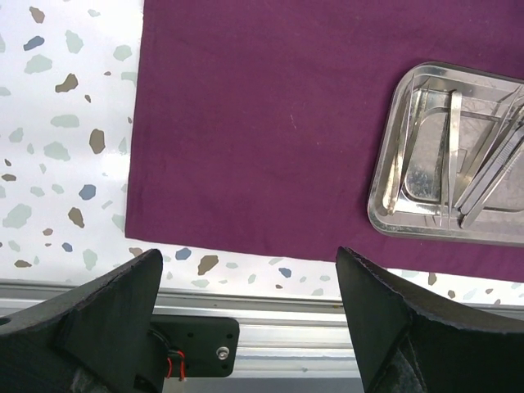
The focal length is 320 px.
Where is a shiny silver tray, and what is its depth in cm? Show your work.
Position in the image: (379, 205)
Edge pixels: (444, 238), (460, 68)
Size in the image = √((460 − 444)² + (238 − 68)²) = 171 px
Real size ≈ 16.8 cm
Distance = focal length × real size ÷ size in the image = 320 × 16.8 ÷ 171 = 31.4 cm
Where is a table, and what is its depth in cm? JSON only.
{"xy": [57, 123], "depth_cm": 25.3}
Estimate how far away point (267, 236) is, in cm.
31.0
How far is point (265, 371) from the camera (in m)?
0.357
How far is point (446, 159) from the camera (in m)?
0.314
